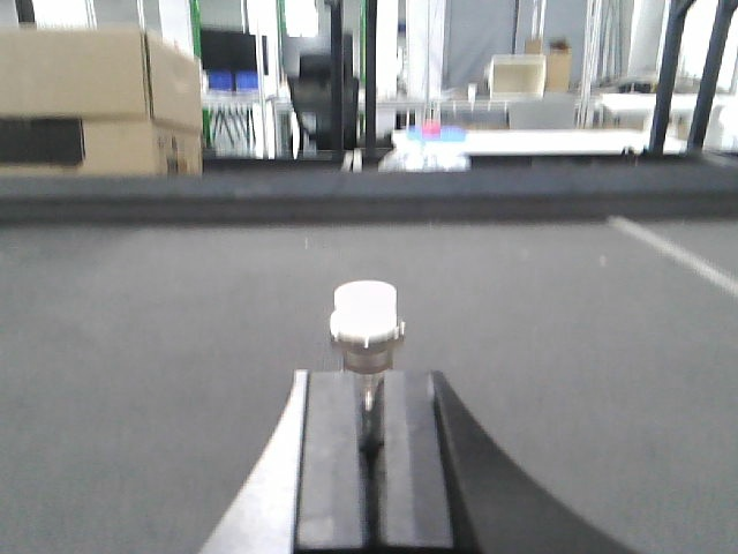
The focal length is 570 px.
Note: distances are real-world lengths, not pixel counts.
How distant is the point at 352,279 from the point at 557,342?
0.854 feet

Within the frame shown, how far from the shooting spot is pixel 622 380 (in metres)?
0.47

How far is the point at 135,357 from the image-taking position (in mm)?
515

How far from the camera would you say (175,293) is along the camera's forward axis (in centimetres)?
65.8

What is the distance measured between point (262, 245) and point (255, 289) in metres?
0.17

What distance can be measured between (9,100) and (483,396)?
34.68 inches

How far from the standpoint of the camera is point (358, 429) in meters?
0.10

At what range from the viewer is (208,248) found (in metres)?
0.81

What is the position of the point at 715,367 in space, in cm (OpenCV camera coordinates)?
(29.1, 9.1, 48.2)

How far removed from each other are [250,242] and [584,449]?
1.906 ft

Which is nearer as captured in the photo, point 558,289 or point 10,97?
point 558,289

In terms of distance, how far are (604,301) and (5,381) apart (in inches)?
22.80

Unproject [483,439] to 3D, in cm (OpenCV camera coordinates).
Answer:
(1.9, 3.0, 9.7)

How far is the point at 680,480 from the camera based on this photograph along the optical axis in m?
0.35

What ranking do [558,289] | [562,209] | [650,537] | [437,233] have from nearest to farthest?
[650,537]
[558,289]
[437,233]
[562,209]

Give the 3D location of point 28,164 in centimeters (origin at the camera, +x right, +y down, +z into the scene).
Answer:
(-55.4, -15.4, 93.6)

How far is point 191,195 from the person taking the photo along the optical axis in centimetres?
93.5

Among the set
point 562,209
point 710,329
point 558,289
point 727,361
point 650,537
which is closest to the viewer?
point 650,537

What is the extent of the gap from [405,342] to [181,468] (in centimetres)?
23.7

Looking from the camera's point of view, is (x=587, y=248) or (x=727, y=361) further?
(x=587, y=248)

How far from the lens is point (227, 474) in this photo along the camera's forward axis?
36.4cm

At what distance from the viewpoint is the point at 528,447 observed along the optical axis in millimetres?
385
